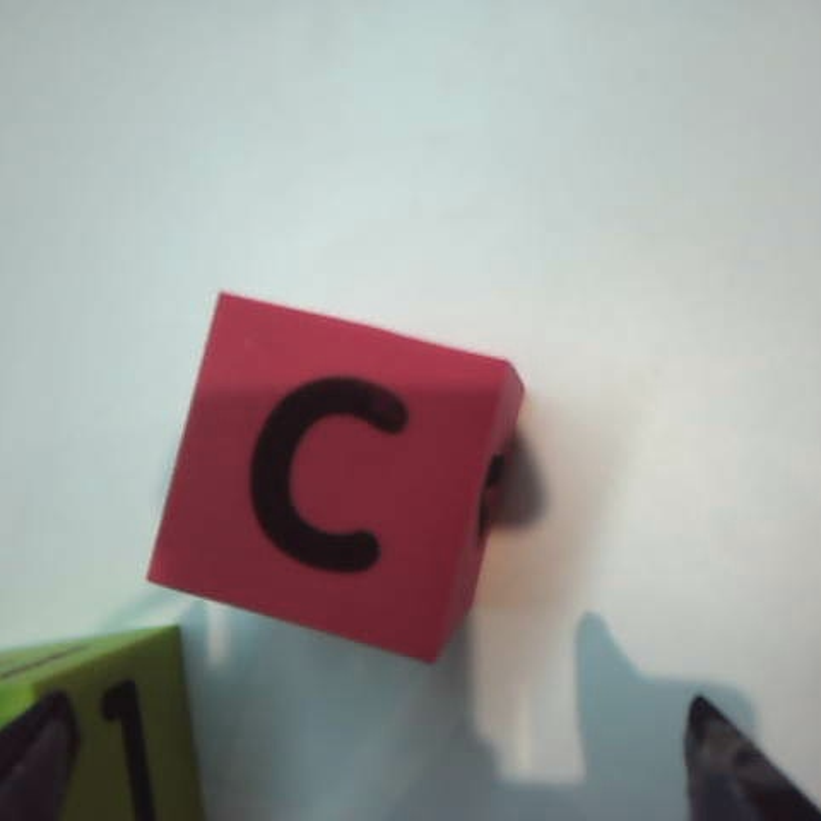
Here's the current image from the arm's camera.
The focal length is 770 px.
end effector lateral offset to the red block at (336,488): left 0.010 m
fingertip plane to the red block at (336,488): 0.039 m
